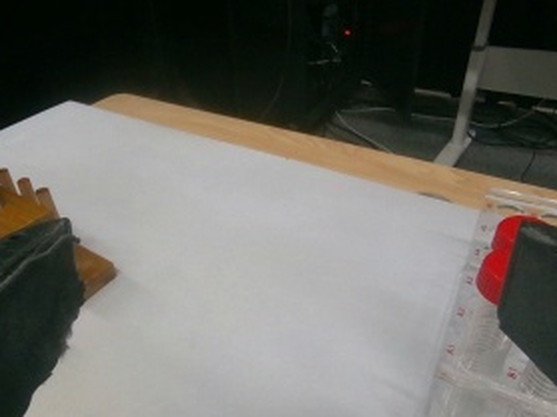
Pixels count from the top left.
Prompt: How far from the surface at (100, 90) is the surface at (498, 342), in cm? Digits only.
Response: 158.6

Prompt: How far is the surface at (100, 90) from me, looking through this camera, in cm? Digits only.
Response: 150.4

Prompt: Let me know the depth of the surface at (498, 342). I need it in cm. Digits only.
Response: 17.2

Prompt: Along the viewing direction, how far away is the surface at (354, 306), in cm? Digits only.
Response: 30.8

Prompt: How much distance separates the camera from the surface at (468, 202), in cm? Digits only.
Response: 43.9

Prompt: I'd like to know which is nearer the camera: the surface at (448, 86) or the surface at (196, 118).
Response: surface at (196, 118)

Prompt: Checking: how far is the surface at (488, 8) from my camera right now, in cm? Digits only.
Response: 142.5

